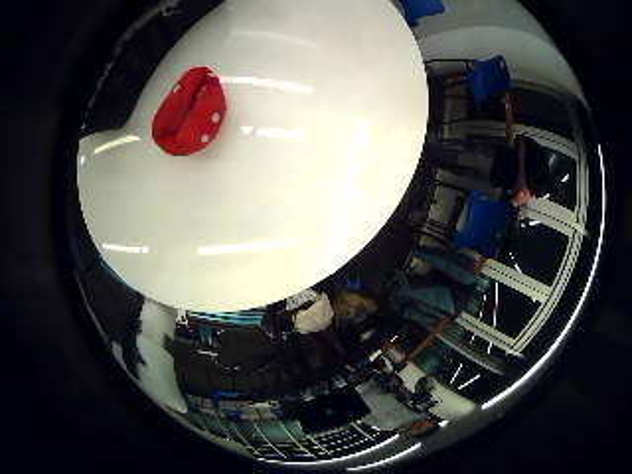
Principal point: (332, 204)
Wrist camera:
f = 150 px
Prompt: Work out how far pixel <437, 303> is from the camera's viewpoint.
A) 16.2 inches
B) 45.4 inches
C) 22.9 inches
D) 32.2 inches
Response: D

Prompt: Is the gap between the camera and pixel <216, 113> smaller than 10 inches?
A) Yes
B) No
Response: A

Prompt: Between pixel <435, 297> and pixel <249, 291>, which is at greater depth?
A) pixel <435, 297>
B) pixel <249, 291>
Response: A

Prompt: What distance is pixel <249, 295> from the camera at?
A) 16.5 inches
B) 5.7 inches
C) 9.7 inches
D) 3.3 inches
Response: C

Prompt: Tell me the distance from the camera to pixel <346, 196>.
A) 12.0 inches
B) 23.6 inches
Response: A

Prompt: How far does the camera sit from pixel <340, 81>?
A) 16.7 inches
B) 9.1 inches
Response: B

